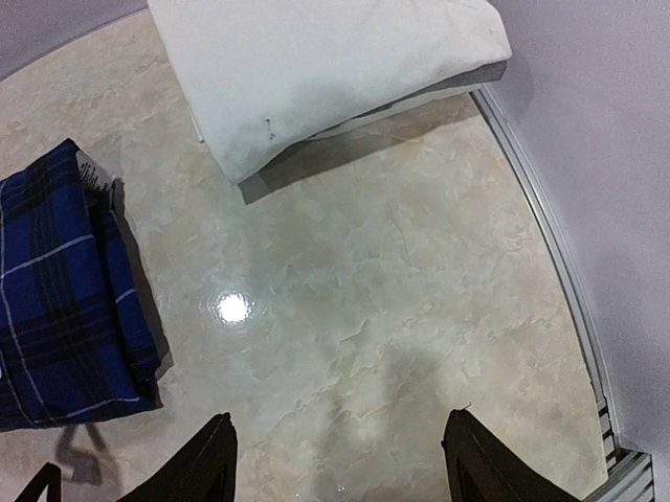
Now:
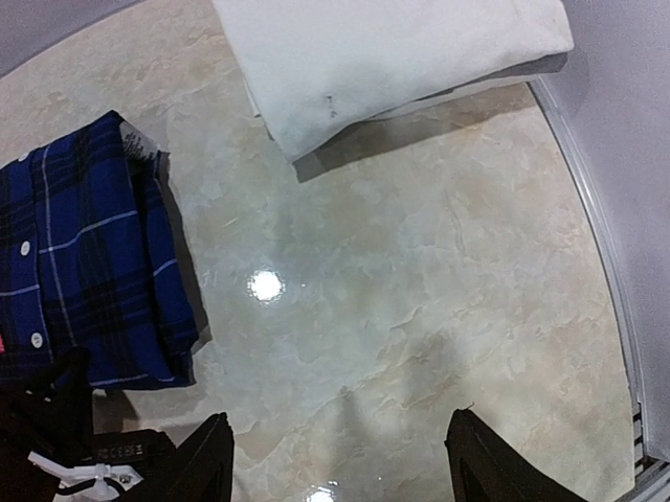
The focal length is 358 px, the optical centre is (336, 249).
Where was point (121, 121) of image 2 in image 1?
[77, 150]
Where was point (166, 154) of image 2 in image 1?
[121, 184]
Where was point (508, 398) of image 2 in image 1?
[465, 403]
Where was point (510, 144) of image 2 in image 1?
[453, 154]
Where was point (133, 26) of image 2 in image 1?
[88, 55]
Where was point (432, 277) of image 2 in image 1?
[379, 289]
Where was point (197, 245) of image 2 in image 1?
[151, 269]
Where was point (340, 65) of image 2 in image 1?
[277, 88]
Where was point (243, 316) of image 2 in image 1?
[197, 336]
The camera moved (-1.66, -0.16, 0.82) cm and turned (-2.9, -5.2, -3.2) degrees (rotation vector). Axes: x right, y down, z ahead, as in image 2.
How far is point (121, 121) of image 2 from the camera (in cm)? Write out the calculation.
In image 1: (77, 150)
Lens distortion: too large to triangulate
Depth ≈ 22.0 cm
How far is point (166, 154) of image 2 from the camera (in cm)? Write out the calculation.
In image 1: (121, 184)
Lens distortion: too large to triangulate
Depth ≈ 28.8 cm
